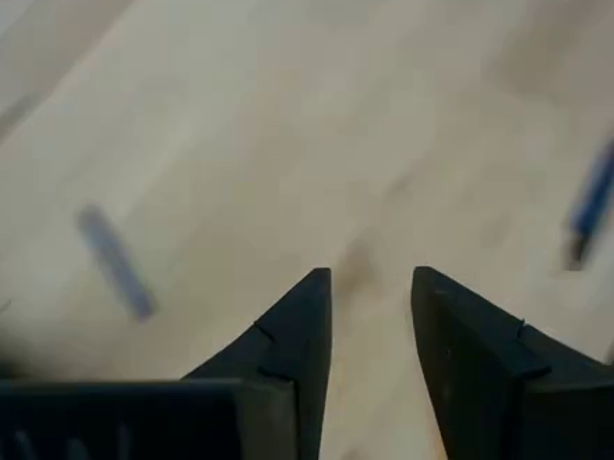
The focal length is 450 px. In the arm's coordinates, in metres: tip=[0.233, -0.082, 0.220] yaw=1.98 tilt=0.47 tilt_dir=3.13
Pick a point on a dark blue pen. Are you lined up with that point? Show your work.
Dark blue pen: at (603, 197)
Where the gripper would land: (279, 264)
Offset right in the picture ≈ 0.274 m
Offset up in the picture ≈ 0.054 m
Picture right, in the arm's axes = (cos(yaw), sin(yaw)) = (cos(1.98), sin(1.98)) = (-0.398, 0.917)
Picture up, in the arm's axes = (-sin(yaw), cos(yaw)) = (-0.917, -0.398)
Move = offset right · picture right + offset up · picture up = 0.274 · (-0.398, 0.917) + 0.054 · (-0.917, -0.398) = (-0.159, 0.230) m
Goal = tip + move = (0.233, -0.082) + (-0.159, 0.230) = (0.074, 0.148) m
Length of the move = √((-0.159)² + 0.230²) = 0.280 m
Lined up (within 0.02 m)? 0.280 ≥ 0.02, so no
